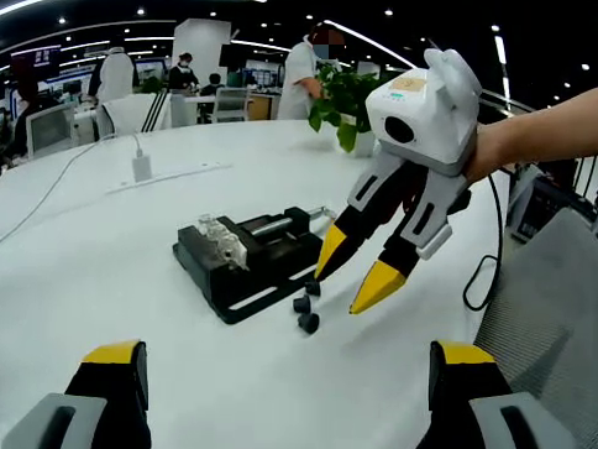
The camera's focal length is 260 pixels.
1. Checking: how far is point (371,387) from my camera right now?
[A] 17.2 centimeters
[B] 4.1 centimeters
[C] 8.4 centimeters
A
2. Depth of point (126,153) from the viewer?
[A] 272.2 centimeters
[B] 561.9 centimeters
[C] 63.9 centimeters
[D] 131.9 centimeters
C
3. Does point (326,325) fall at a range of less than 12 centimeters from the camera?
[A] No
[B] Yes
A
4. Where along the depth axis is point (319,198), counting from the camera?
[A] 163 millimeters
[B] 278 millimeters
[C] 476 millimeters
C
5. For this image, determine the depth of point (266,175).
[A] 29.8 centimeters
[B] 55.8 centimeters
B
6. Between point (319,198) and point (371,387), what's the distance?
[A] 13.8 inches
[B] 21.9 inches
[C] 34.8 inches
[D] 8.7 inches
A
